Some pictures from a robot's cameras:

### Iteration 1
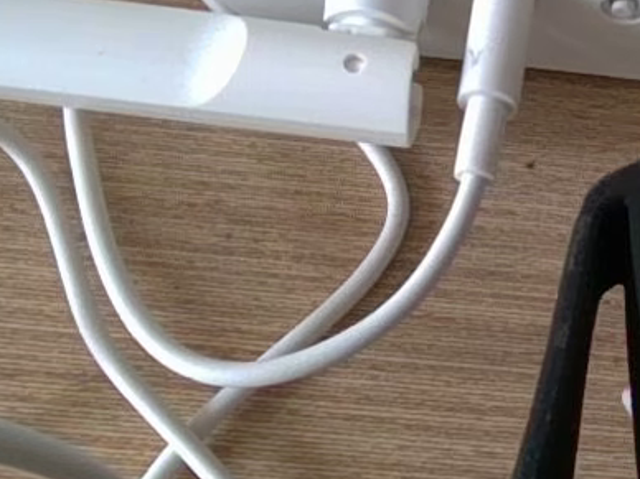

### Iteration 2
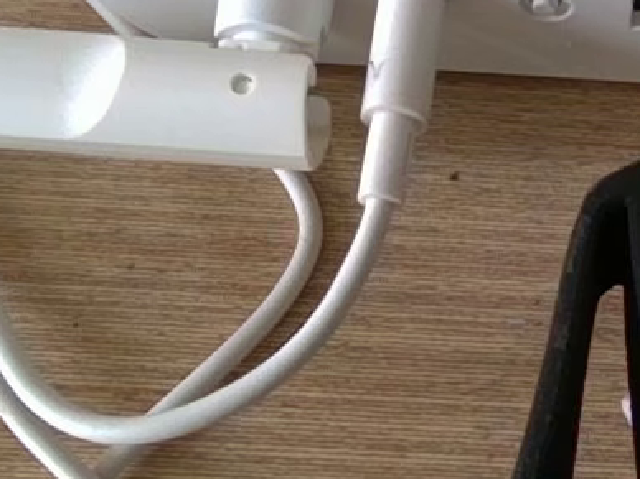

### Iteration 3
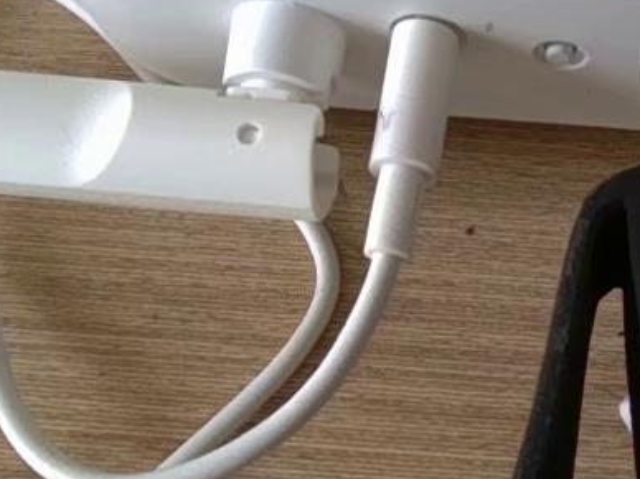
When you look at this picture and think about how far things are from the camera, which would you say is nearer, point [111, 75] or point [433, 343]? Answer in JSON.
{"estimate": "point [433, 343]"}
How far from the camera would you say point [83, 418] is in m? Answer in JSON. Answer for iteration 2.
{"estimate_m": 0.124}
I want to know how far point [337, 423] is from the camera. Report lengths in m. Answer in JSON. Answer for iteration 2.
{"estimate_m": 0.140}
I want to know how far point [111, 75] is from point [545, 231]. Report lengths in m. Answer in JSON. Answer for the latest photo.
{"estimate_m": 0.065}
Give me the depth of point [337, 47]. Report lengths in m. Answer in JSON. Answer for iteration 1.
{"estimate_m": 0.137}
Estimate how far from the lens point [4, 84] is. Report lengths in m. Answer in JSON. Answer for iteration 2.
{"estimate_m": 0.134}
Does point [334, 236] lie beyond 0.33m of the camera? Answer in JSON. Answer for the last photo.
{"estimate": false}
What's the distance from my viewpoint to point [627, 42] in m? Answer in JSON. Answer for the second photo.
{"estimate_m": 0.137}
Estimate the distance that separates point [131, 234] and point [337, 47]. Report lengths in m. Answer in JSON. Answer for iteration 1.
{"estimate_m": 0.044}
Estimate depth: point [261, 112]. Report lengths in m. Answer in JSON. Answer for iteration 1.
{"estimate_m": 0.139}
